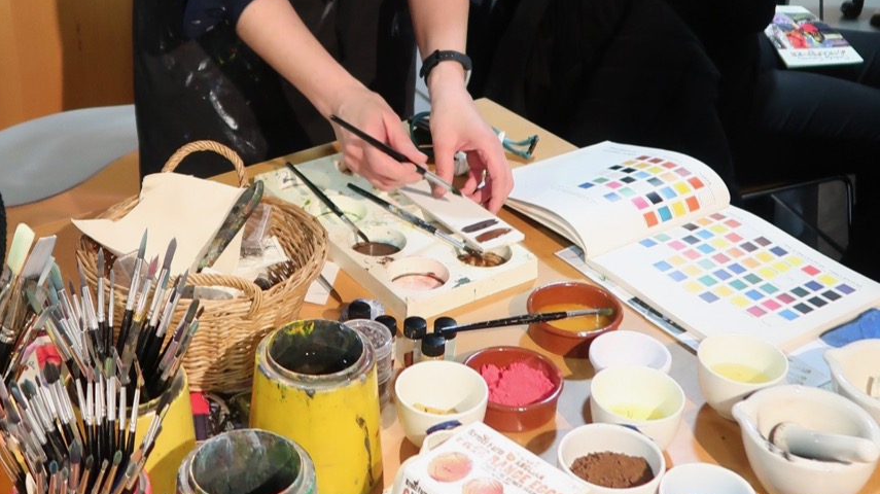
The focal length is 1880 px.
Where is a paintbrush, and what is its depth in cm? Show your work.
Pixel: (523, 320)
Endpoints: (442, 330), (614, 310)
Size in pixels = √((614 - 442)² + (330 - 310)²) = 173 px
Actual size ≈ 14.8 cm
Distance = focal length × actual size / size in pixels = 1880 × 14.8 / 173 = 160.8 cm
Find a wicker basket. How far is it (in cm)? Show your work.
Pixel: (239, 313)
Endpoints: (211, 387), (239, 157)
Size in pixels = √((239 - 211)² + (387 - 157)²) = 232 px
Actual size ≈ 18.2 cm
Distance = focal length × actual size / size in pixels = 1880 × 18.2 / 232 = 147.5 cm
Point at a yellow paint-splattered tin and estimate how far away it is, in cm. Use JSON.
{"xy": [323, 403], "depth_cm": 135.8}
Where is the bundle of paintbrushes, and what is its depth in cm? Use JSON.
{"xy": [94, 392], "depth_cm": 121.1}
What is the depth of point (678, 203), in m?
1.81
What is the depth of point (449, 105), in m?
1.85
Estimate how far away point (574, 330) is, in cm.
159.6
